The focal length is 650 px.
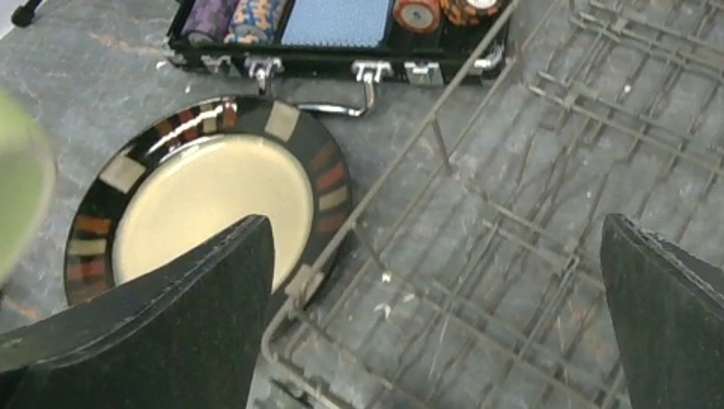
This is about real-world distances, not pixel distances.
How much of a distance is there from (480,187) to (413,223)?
0.186 ft

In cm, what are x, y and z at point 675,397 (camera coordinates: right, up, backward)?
(5.0, -3.1, -10.0)

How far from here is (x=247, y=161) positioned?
53.3 cm

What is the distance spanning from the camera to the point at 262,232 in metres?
0.144

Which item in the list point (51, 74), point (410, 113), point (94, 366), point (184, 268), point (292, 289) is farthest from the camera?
point (51, 74)

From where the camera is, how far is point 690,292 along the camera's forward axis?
0.092 metres

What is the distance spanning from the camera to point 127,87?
623 millimetres

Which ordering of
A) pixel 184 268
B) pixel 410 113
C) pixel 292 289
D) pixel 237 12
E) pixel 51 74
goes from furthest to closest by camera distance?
pixel 51 74
pixel 237 12
pixel 410 113
pixel 292 289
pixel 184 268

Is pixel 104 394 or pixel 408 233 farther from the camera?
pixel 408 233

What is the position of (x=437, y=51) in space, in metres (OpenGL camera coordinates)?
(0.059, 0.118, -0.493)

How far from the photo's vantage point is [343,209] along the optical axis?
47.6cm

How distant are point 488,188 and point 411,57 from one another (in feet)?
0.391

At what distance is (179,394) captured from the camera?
0.102 meters

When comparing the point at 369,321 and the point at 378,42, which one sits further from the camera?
the point at 378,42

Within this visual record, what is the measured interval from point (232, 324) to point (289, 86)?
46.1 centimetres

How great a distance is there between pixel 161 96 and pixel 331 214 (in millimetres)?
227

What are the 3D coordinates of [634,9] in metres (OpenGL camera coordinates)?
(0.227, 0.162, -0.508)

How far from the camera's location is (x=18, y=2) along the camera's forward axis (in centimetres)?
73.1

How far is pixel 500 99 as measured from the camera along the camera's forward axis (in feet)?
1.661

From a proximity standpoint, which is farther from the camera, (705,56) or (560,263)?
(705,56)

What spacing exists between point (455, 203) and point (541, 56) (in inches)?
5.78

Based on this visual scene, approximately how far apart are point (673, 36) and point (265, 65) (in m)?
0.333

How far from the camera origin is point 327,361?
45.6 cm
